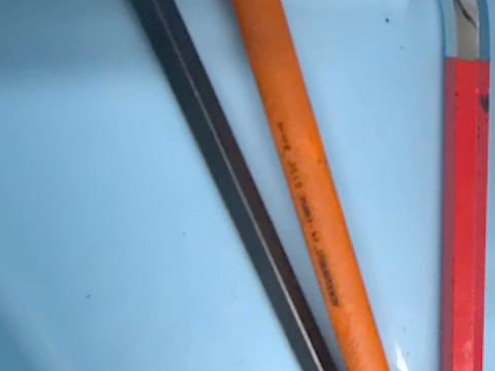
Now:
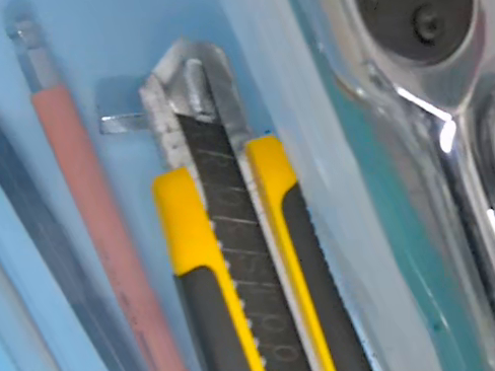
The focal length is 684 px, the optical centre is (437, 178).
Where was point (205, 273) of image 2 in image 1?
moved
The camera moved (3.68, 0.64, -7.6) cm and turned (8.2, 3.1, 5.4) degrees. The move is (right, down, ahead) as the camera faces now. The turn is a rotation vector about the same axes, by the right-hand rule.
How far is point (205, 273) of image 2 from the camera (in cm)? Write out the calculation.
In image 1: it moved, so can't triangulate
Estimated depth ~ 15.1 cm
